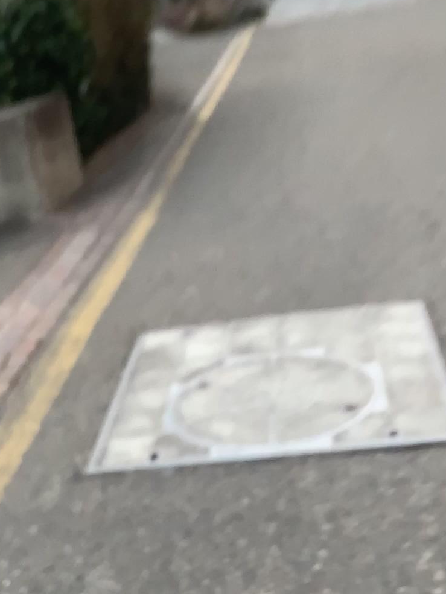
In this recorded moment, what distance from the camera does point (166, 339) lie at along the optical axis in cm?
367

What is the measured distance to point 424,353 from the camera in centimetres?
323

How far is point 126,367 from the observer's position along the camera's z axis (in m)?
3.49

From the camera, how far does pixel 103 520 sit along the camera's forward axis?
2.57 meters

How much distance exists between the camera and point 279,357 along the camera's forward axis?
3.36 m

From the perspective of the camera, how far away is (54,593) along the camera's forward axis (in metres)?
2.31

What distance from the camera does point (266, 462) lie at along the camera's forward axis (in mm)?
2732

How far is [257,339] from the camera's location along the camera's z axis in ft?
11.6

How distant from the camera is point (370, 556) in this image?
226 centimetres

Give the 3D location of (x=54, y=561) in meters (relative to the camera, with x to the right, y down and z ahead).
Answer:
(-0.42, 0.66, 2.43)
